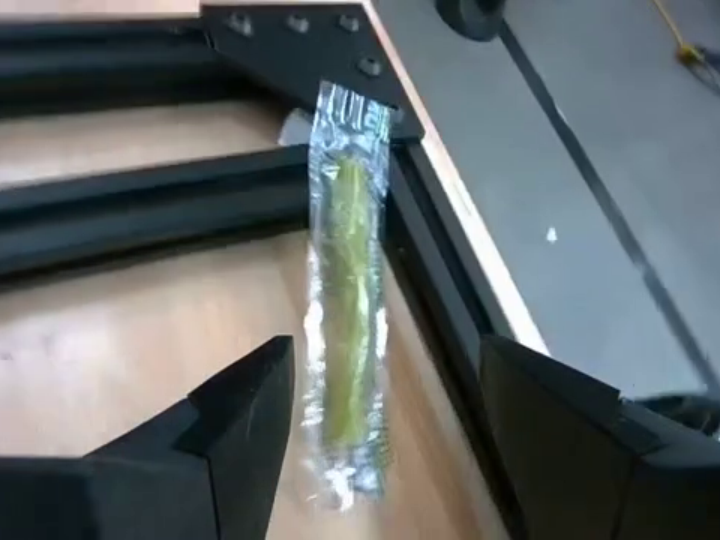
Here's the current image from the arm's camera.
Question: What's the end-to-end length of the pale green candy stick at (347,285)? Roughly is fine. Use a full sentence.
Answer: The estimate for the length of the pale green candy stick at (347,285) is 12 cm.

Question: Quick check: width of the pale green candy stick at (347,285)? Roughly is fine. Use a full sentence.
Answer: For the pale green candy stick at (347,285), the width is 2 cm.

